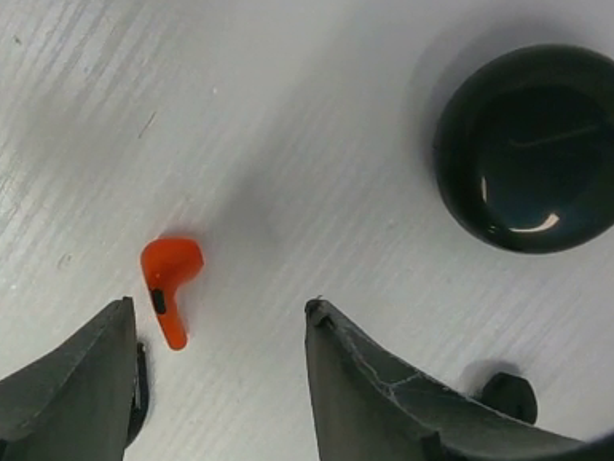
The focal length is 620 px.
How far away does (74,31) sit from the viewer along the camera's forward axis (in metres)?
0.149

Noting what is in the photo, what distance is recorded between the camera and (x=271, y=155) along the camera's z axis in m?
0.162

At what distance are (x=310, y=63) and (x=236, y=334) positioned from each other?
2.97 inches

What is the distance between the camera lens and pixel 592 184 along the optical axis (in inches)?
5.91

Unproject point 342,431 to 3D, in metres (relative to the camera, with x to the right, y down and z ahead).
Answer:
(0.006, 0.034, 0.106)

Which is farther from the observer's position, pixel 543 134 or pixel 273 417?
pixel 273 417

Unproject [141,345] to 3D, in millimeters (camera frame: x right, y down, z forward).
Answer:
(-47, 32, 171)

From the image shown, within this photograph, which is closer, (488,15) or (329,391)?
(329,391)

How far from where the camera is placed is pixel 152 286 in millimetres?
162

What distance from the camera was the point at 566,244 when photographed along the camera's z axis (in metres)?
0.156

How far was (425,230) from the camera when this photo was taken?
0.559ft

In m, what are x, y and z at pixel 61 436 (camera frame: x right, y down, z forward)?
(-0.032, 0.027, 0.078)

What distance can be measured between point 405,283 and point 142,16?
98 mm

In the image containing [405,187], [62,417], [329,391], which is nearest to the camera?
[62,417]

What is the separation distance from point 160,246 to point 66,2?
6.5 centimetres

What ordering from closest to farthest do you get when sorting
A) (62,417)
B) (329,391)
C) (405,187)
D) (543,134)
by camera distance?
(62,417) → (329,391) → (543,134) → (405,187)

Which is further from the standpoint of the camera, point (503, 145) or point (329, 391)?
point (503, 145)

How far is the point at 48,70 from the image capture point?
151 mm

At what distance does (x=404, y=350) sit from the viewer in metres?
0.179

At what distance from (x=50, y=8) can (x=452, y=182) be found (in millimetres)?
107

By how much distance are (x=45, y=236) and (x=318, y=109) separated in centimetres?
8.0

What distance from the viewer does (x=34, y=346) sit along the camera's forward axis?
0.556 ft

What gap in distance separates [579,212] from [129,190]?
0.360 feet
